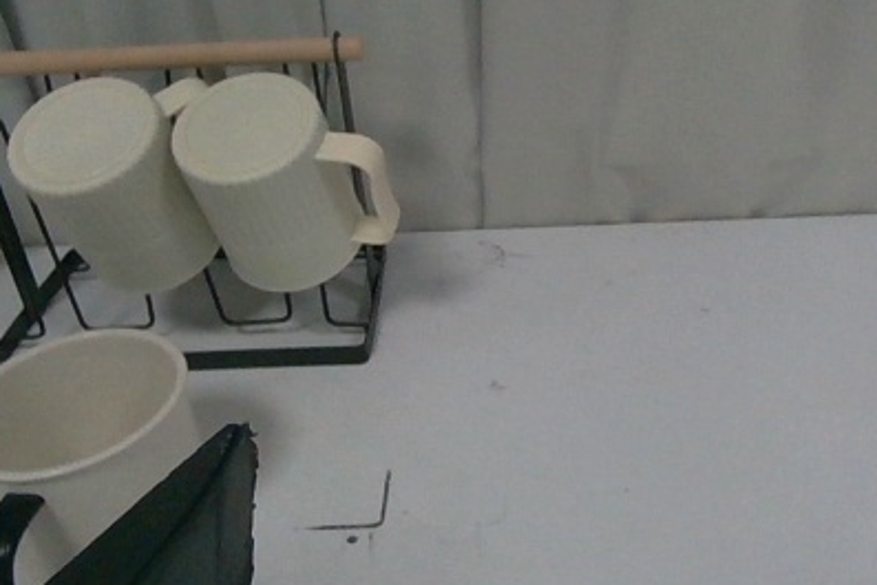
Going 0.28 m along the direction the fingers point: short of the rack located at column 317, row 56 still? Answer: yep
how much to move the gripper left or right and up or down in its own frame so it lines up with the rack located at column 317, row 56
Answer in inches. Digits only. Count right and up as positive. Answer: (-4.5, -3.5)
